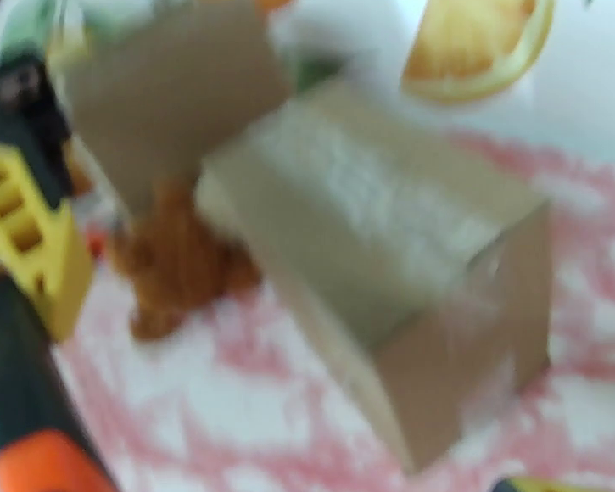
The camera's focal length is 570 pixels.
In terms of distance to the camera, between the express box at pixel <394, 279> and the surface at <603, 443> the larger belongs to the surface at <603, 443>.
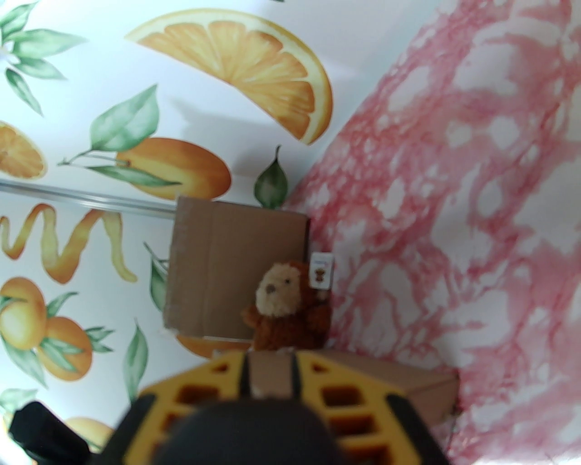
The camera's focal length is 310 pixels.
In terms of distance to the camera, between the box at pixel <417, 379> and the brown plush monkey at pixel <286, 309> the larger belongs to the brown plush monkey.
